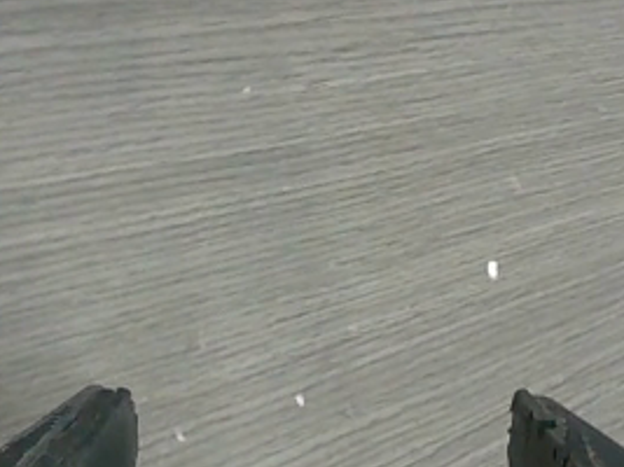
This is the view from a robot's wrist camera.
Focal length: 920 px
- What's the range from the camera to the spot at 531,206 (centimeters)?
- 28.9 cm
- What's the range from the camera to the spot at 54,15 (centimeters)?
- 20.2 cm
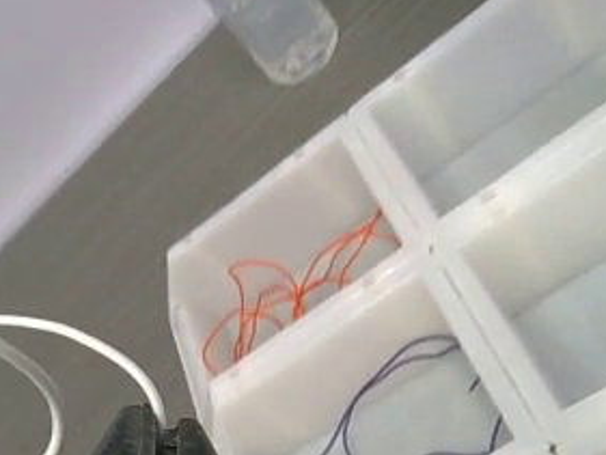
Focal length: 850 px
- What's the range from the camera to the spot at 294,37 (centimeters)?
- 65.6 cm
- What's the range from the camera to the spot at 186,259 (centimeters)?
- 53.8 cm
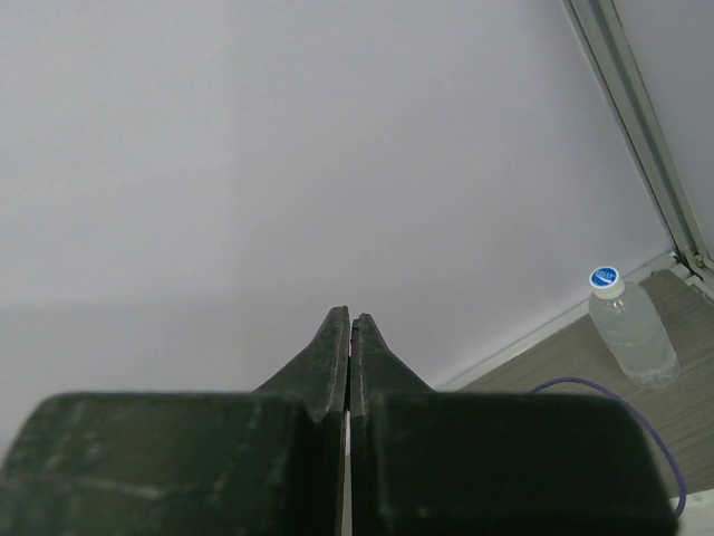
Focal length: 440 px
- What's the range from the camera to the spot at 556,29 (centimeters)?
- 48.8 cm
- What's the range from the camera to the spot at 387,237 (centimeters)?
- 61.4 cm
